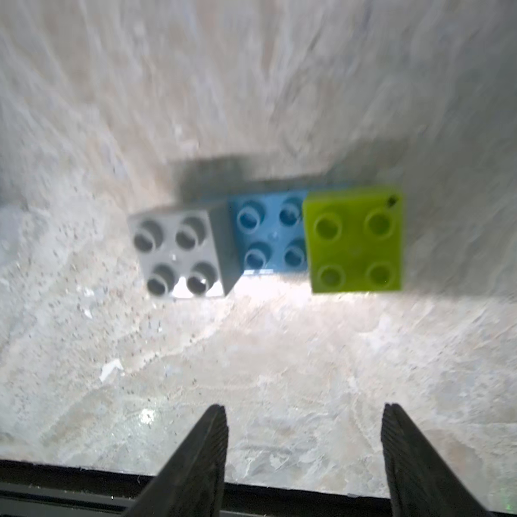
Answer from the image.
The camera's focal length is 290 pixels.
* **the grey-blue-lime crosspiece at pixel [272, 239] offset from gripper (L/R) (millimetres):** 12 left
* **forward distance from the fingertips along the gripper's pointing direction to the grey-blue-lime crosspiece at pixel [272, 239] (millimetres):** 46
